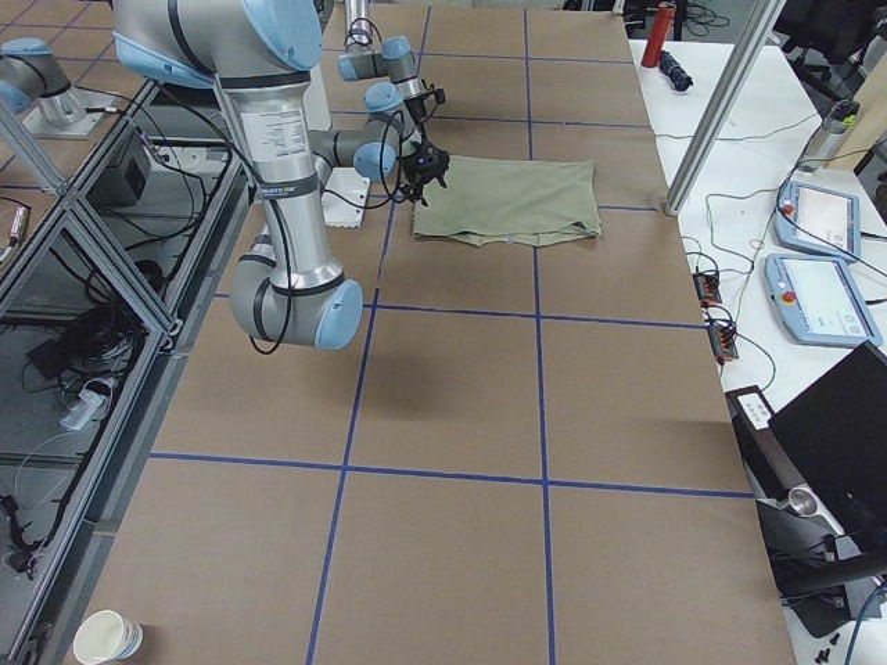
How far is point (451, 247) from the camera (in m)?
1.359
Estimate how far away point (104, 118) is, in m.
1.716
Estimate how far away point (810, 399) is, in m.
0.907
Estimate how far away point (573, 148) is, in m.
1.615
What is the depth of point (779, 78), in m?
2.058
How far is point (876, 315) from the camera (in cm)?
136.0
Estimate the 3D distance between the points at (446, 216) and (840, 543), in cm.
112.3
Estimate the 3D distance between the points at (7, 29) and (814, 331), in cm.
306.3
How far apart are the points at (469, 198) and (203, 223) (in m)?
1.563
